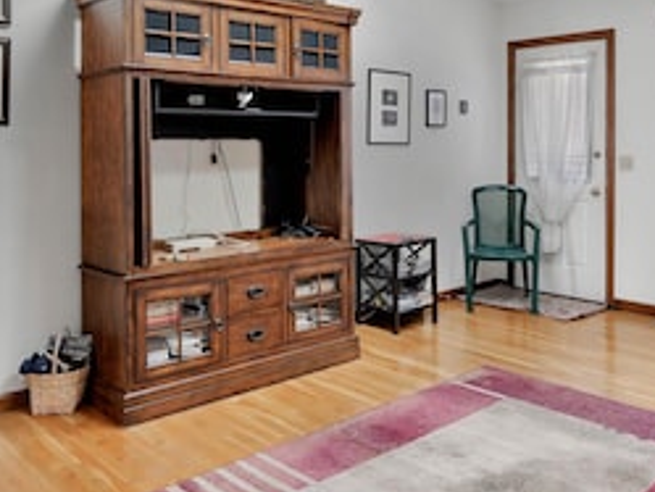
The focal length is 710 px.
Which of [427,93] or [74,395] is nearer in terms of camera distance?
[74,395]

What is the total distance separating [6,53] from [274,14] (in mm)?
1321

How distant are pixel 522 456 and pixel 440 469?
0.36 metres

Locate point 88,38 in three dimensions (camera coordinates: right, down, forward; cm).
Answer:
(-119, -105, 347)

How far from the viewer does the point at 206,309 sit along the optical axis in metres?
3.63

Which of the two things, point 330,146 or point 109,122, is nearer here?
point 109,122

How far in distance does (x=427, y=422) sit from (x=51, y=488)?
5.08ft

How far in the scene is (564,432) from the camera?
3.20 metres

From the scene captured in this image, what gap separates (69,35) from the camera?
3.50m

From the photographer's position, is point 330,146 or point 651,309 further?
point 651,309

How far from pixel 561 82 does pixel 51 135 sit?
3.83m

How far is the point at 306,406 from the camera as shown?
11.7ft

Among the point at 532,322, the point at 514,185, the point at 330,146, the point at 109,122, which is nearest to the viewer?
the point at 109,122

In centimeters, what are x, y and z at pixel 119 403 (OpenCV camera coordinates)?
(-93, 68, 339)

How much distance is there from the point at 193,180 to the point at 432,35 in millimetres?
2340

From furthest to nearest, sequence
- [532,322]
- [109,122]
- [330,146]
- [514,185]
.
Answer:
[514,185]
[532,322]
[330,146]
[109,122]

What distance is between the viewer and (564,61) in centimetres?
539

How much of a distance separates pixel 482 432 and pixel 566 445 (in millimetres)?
350

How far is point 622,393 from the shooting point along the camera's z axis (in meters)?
3.66

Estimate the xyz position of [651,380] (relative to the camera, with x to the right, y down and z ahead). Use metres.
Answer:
(1.72, 0.68, 3.84)

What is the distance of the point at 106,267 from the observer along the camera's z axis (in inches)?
137

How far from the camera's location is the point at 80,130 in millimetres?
3602

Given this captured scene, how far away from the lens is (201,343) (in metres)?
3.62
